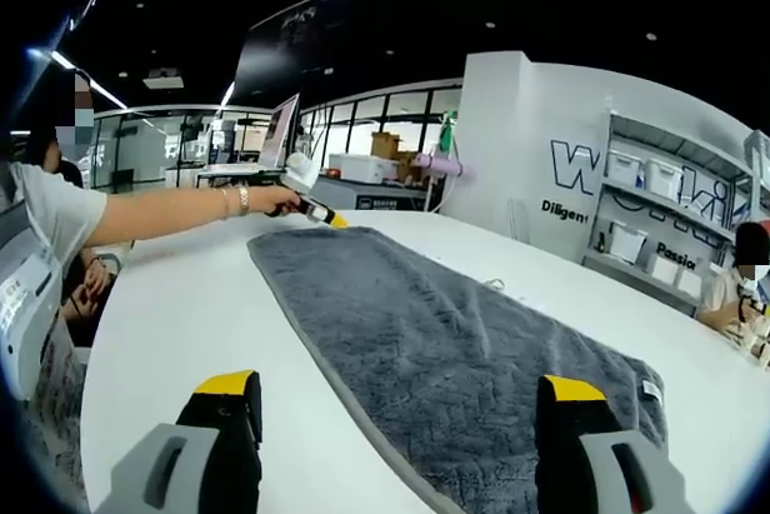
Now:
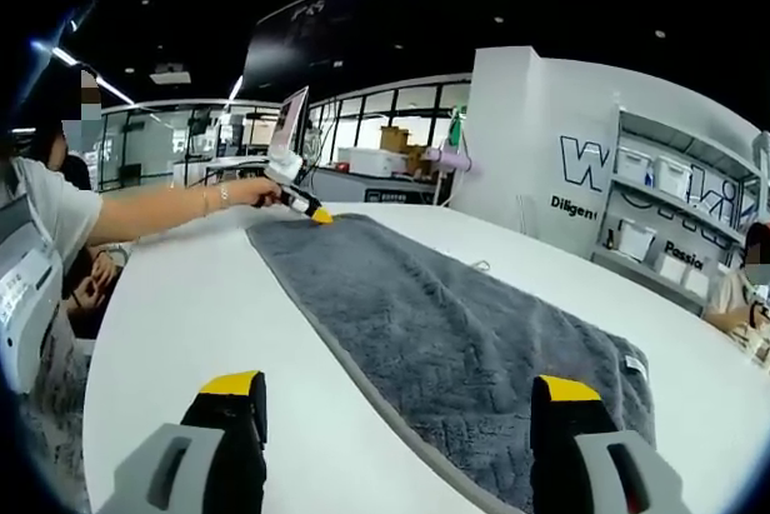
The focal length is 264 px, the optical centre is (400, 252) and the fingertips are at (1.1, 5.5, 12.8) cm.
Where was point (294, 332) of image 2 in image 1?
[297, 356]
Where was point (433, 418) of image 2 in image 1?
[446, 466]
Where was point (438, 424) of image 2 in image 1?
[452, 472]
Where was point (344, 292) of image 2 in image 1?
[349, 318]
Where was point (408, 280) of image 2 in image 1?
[419, 304]
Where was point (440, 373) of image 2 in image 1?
[452, 412]
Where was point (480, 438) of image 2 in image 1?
[497, 484]
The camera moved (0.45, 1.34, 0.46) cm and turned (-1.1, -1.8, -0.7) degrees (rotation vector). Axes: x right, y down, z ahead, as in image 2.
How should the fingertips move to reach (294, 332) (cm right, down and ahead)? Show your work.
Match in image 1: (297, 356)
Lens distortion: too large to triangulate
Estimated depth: about 23.5 cm
Right of the camera: about -10.4 cm
Down from the camera: about 7.8 cm
Offset = (right, down, depth) - fingertips = (-10.4, 7.8, 23.5) - (1.1, 5.5, 12.8) = (-11.5, 2.3, 10.7) cm
Is that point where the fingertips would close? no
